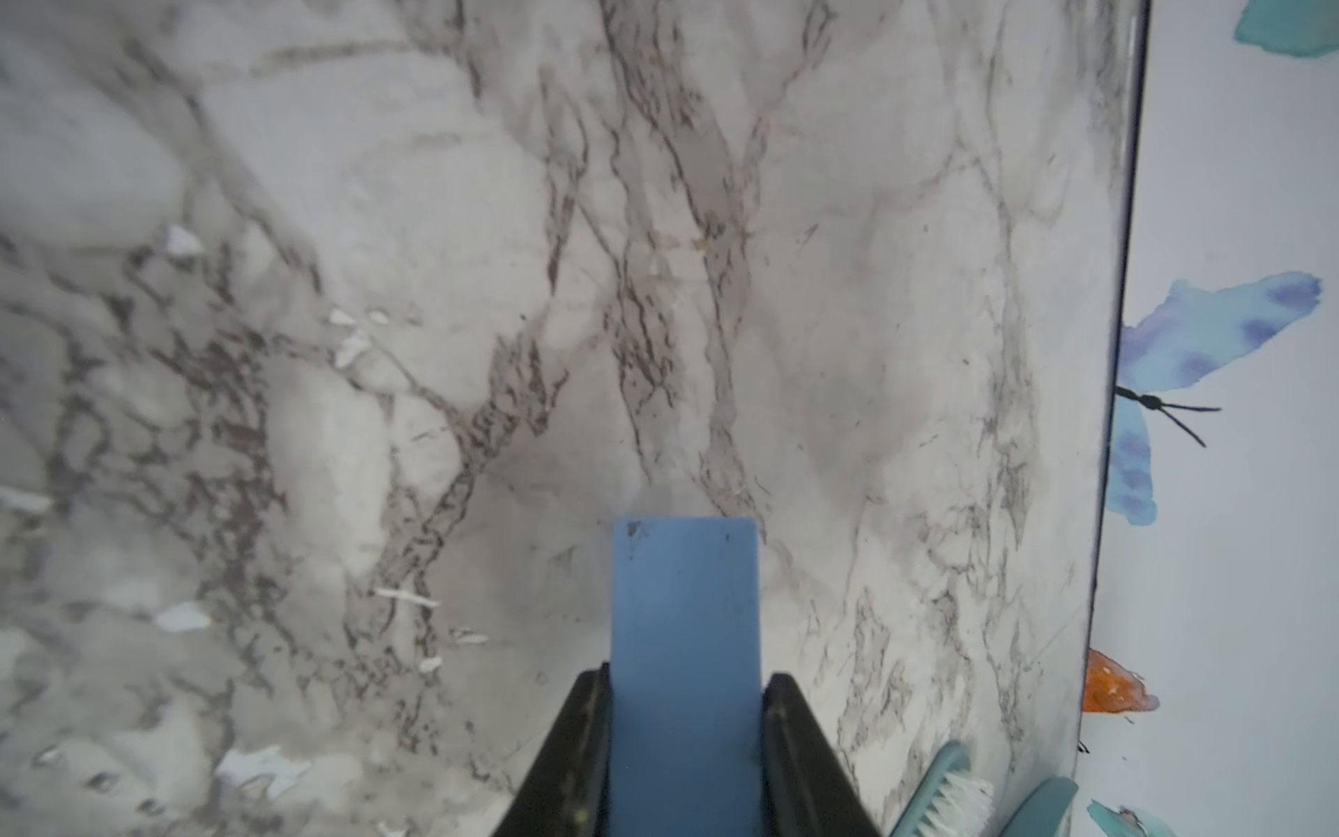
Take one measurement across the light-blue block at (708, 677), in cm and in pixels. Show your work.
Physical span: about 2.5 cm
Edges: (611, 677), (761, 677)
Apparent span = 761 - 611 = 150 px
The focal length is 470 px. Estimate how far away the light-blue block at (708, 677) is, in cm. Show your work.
Depth = focal length * physical span / apparent span = 470 * 2.5 / 150 = 7.8 cm
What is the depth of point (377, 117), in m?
0.075
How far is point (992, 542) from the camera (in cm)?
20.7
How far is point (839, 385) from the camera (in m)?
0.139
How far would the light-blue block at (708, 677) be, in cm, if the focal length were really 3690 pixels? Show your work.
Depth = focal length * physical span / apparent span = 3690 * 2.5 / 150 = 61.5 cm
